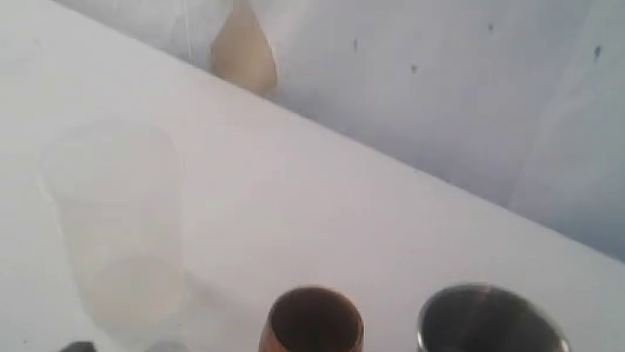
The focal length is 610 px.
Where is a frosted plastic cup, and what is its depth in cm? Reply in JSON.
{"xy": [112, 173], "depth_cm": 46.1}
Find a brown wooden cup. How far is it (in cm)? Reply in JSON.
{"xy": [313, 333], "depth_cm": 44.7}
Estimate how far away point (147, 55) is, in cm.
81.0
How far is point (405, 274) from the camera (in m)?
0.561
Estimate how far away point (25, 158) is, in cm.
64.1
